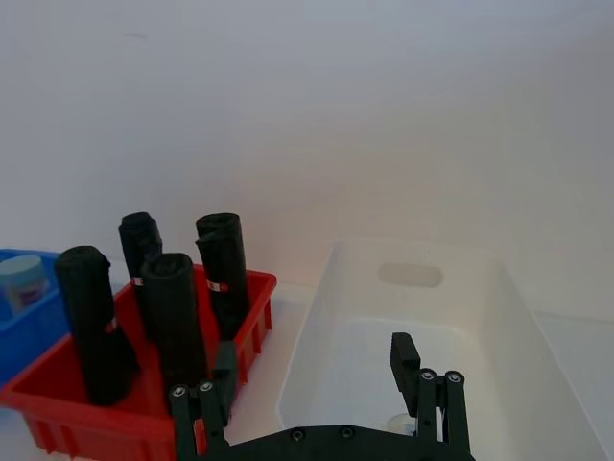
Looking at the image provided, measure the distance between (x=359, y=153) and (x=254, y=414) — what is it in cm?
32.9

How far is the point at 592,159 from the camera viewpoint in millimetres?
426

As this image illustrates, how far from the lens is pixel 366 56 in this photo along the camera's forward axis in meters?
0.44

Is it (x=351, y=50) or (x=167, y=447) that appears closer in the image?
(x=167, y=447)

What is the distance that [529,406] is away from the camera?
12.31 inches

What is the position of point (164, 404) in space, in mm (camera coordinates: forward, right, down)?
(385, -145, 179)

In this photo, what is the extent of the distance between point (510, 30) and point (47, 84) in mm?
616

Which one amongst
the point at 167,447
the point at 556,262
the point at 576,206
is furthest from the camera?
the point at 556,262

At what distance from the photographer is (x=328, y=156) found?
1.640ft

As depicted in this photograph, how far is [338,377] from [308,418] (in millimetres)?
70

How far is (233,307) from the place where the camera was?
43.0 centimetres

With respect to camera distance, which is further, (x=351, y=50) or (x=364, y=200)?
(x=364, y=200)

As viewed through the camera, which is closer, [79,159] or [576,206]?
[576,206]

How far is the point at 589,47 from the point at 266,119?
0.36m

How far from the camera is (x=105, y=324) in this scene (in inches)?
13.68

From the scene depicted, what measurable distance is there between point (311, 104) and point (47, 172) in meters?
0.46

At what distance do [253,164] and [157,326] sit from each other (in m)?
0.28

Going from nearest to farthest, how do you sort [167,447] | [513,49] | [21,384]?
1. [167,447]
2. [21,384]
3. [513,49]

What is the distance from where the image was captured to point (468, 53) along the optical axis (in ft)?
1.36

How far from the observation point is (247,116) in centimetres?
50.4

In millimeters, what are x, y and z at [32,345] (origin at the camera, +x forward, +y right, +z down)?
(419, -307, 128)

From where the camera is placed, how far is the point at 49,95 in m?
0.56

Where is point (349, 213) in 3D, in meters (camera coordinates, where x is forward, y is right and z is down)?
(0.527, 0.061, -0.024)
